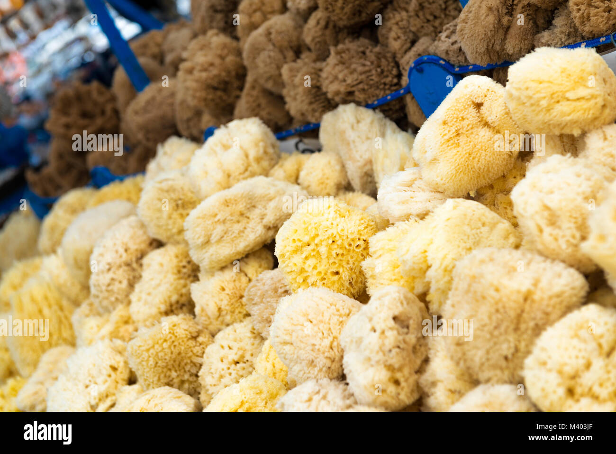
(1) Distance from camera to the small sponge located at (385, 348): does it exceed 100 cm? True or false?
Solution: False.
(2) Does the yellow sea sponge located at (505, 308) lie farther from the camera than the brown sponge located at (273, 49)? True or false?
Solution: False.
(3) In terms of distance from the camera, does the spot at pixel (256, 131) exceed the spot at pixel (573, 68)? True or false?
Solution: True.
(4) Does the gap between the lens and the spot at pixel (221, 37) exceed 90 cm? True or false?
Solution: True.
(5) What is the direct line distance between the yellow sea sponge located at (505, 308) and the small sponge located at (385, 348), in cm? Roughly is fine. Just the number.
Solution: 11
